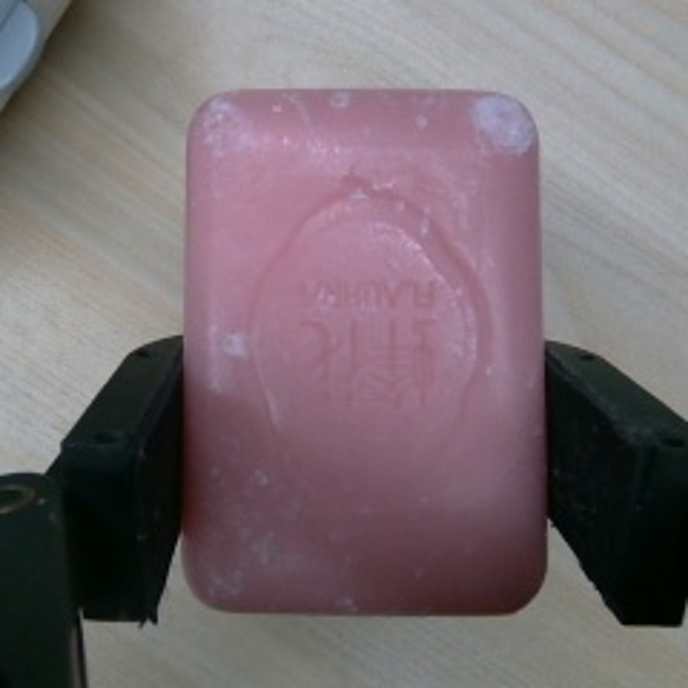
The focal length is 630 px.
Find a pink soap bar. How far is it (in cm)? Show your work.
Location: (365, 345)
Edge pixels: (365, 93), (365, 612)
Size in pixels = 612 - 93 = 519 px
Actual size: about 7.1 cm
Depth = focal length * actual size / size in pixels = 630 * 7.1 / 519 = 8.6 cm
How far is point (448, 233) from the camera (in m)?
0.084
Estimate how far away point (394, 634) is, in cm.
16.7
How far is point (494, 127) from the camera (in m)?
0.084
